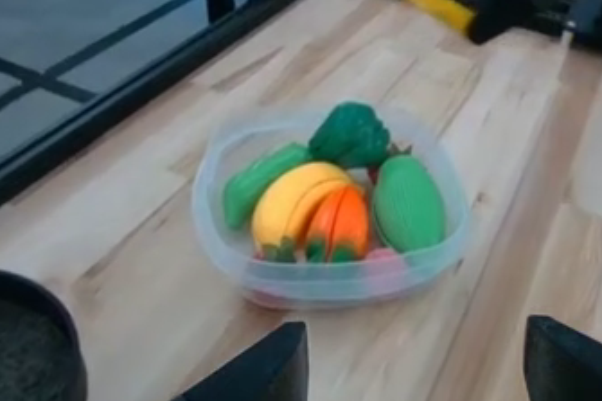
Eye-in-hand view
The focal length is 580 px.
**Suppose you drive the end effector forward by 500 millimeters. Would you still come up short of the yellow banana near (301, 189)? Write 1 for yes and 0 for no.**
0

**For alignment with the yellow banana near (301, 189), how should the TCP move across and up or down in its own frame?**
50 millimeters to the left / 43 millimeters down

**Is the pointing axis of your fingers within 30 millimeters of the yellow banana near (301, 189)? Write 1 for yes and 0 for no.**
0

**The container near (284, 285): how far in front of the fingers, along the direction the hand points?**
201 millimeters

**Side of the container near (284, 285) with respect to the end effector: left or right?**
left

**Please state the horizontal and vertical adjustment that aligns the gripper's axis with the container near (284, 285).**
53 millimeters to the left / 77 millimeters down

